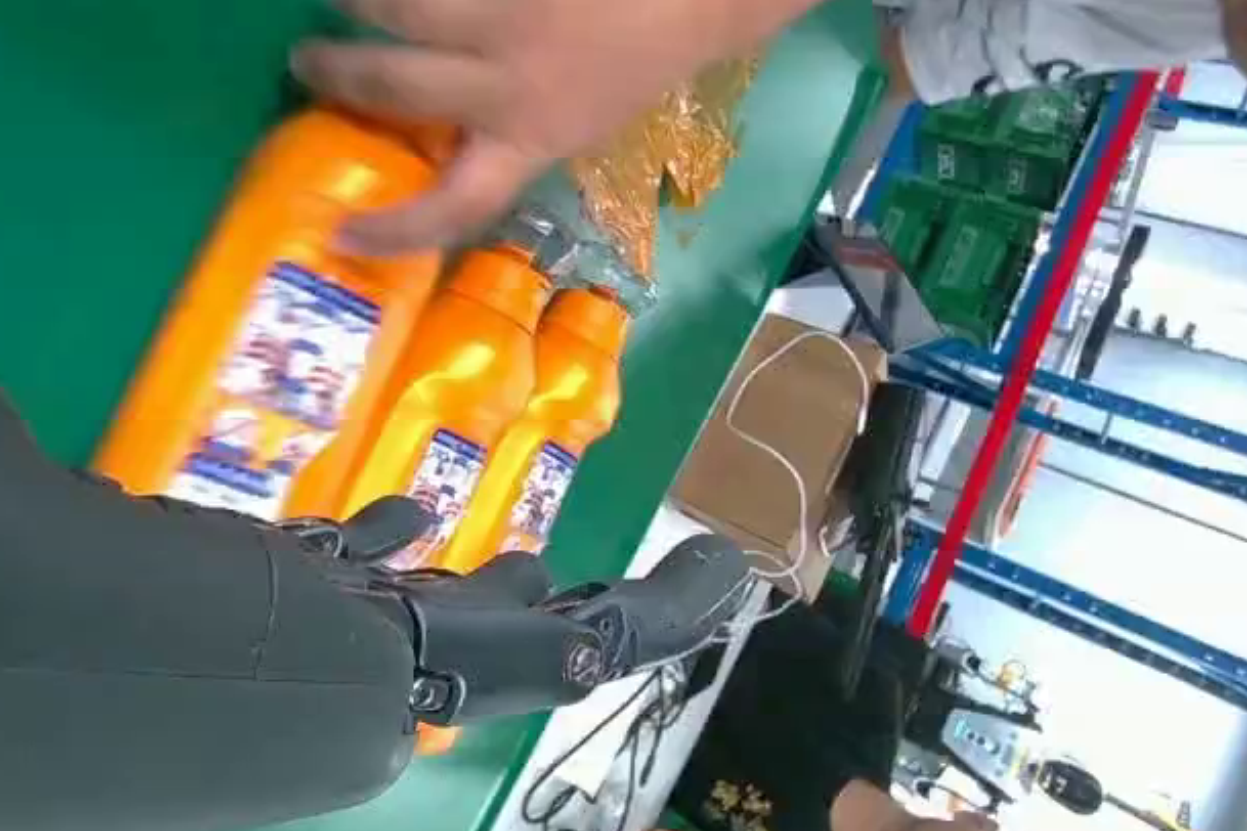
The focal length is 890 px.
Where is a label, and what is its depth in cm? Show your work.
Position in the image: (299, 353)
Opposite edges: (220, 374), (336, 425)
Size in the image = √((336 − 220)² + (425 − 374)²) = 127 px
Real size ≈ 4.8 cm
Depth = focal length × real size ÷ size in the image = 890 × 4.8 ÷ 127 = 33.6 cm
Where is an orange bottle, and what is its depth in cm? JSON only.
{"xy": [457, 394], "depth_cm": 41.7}
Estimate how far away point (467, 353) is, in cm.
41.8
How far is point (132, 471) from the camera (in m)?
0.323
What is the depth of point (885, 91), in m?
0.930
